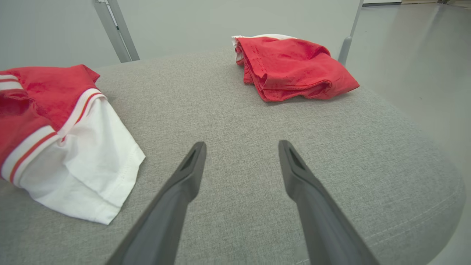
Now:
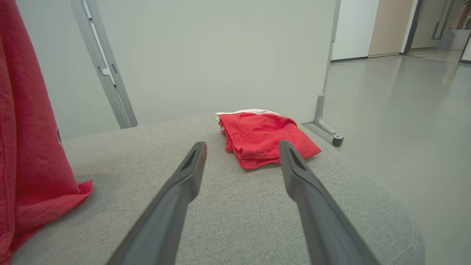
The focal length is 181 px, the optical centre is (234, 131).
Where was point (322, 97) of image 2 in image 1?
[349, 40]
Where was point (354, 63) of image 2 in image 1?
[385, 8]
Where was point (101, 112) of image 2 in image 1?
[101, 48]
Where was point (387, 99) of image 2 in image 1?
[417, 51]
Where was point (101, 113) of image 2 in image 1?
[100, 49]
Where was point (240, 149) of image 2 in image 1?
[264, 75]
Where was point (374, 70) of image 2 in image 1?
[407, 17]
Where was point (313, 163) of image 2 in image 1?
[348, 100]
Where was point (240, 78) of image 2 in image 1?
[257, 10]
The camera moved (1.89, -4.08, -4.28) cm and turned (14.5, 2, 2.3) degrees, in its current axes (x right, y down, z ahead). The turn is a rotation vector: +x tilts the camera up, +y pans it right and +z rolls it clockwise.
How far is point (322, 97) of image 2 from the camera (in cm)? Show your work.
Match in image 1: (349, 40)
Lens distortion: small
Without the rotation = (349, 40) rotated by (-14.5, -2, -2.3) degrees = (328, 89)
Disparity in y = 89 − 97 = -8 px, too small to triangulate
Depth ≈ 100.9 cm
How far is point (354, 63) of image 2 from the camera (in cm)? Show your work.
Match in image 1: (385, 8)
Lens distortion: too large to triangulate
Depth ≈ 299.4 cm
